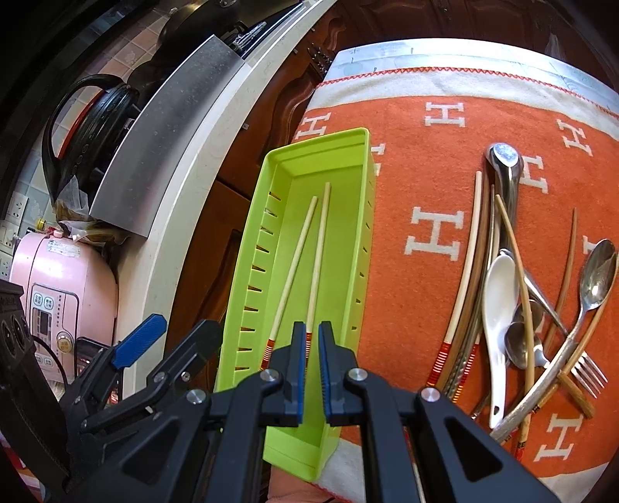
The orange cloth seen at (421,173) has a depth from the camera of 0.193 metres.
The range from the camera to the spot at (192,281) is 0.285 metres.
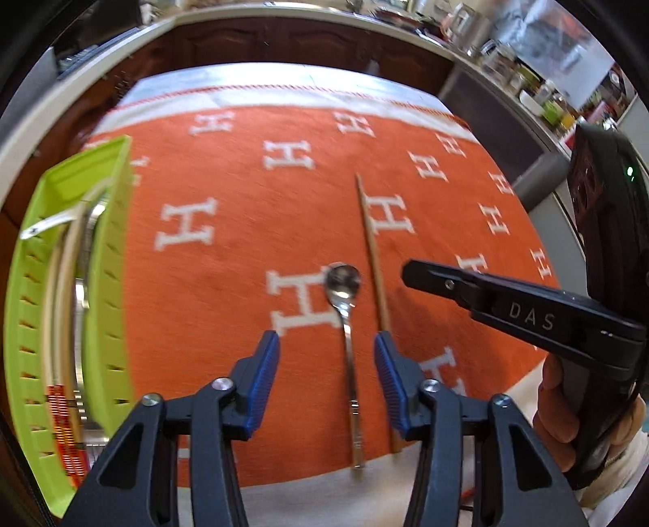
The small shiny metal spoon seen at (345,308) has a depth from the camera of 0.169 metres.
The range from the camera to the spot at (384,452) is 0.134 metres.
